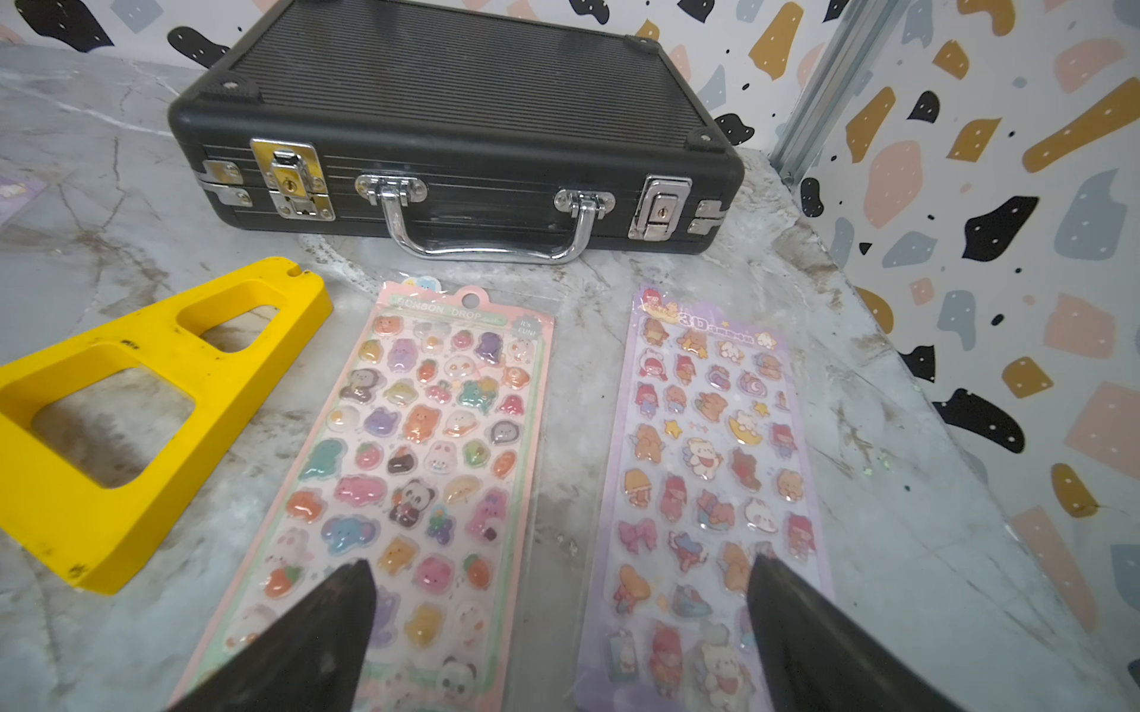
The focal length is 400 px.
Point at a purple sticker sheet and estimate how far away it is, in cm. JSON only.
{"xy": [710, 493], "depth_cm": 17.6}
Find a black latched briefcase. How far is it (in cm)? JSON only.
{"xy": [465, 134], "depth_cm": 20.4}
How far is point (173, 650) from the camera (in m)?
0.120
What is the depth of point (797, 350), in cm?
23.8
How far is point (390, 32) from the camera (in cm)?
26.8
